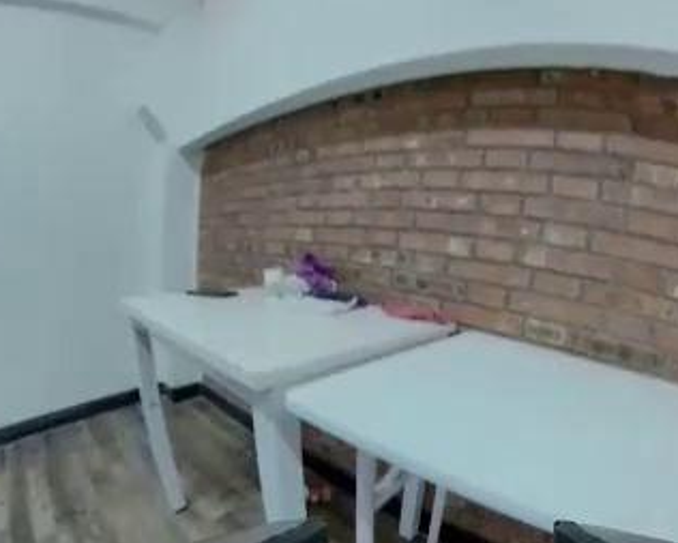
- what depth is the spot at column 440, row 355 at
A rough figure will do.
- 56 centimetres
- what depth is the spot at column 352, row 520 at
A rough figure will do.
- 94 centimetres
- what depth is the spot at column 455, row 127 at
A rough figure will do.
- 86 centimetres
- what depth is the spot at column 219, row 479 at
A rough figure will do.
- 117 centimetres
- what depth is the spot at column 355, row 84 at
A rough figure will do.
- 100 centimetres
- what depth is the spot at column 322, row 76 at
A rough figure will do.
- 101 centimetres
